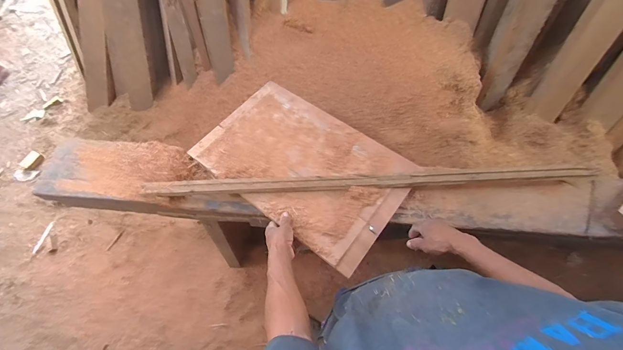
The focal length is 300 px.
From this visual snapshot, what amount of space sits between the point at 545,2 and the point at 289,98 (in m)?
0.933

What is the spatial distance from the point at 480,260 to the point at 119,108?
1907 mm

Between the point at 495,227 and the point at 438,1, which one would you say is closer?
the point at 495,227

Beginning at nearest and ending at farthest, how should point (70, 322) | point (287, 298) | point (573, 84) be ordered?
1. point (287, 298)
2. point (573, 84)
3. point (70, 322)

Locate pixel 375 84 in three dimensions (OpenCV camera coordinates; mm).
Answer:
(237, -336, 1132)

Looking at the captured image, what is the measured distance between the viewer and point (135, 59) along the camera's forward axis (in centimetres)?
149.1

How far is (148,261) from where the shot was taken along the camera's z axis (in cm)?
149.8

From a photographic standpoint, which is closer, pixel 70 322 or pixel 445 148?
pixel 445 148

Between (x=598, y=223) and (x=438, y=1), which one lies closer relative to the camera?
(x=598, y=223)

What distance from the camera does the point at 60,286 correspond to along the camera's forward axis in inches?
58.81

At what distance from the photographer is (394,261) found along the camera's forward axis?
4.364ft

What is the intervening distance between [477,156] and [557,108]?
0.465 metres

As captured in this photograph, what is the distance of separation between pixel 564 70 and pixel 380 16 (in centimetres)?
71.6

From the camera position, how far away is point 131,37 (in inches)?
55.80

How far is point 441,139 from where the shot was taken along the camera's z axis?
1.096 m

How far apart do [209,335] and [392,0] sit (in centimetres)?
154.5

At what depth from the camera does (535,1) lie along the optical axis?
1.045 metres

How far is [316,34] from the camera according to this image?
1.202m

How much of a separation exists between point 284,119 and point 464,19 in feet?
2.450

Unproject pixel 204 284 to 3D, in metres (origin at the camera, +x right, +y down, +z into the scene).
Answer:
(-0.492, 0.507, 1.404)

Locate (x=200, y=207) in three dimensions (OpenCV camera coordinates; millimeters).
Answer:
(-309, 90, 853)

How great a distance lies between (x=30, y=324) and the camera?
1.412 meters

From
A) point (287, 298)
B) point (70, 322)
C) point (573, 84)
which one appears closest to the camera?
point (287, 298)
